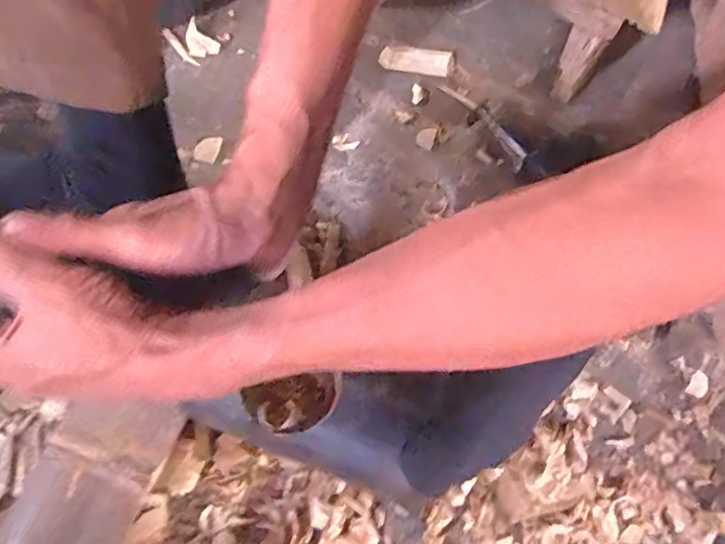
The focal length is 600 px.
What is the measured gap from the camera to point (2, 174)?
1.349 ft

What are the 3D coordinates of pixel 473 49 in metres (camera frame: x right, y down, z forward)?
(0.109, -0.219, 0.574)

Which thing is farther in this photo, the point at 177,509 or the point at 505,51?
the point at 505,51

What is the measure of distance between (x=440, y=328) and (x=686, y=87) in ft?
1.50

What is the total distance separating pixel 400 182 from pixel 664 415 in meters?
0.27

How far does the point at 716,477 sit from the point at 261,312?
1.161 ft

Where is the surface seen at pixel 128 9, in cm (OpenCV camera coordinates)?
(-13.6, -15.3, 33.1)

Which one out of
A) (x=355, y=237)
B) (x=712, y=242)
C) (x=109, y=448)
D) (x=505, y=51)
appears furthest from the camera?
(x=505, y=51)

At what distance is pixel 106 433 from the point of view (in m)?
0.36

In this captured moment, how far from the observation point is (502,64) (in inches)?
22.39

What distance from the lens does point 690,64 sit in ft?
1.82

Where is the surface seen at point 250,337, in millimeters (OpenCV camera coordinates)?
(-47, 27, 251)

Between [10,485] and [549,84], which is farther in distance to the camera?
[549,84]

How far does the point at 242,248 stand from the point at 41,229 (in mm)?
94

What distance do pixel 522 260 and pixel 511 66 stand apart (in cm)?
41.1

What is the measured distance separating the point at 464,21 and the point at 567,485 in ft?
1.41

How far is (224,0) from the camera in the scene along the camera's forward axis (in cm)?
58.6

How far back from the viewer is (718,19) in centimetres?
53.7

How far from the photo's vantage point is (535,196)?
0.23 meters

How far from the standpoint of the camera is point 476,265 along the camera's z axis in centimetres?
22.2

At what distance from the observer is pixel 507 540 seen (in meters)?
0.41

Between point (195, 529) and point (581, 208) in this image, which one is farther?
point (195, 529)

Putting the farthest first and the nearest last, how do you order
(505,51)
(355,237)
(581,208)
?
(505,51) → (355,237) → (581,208)
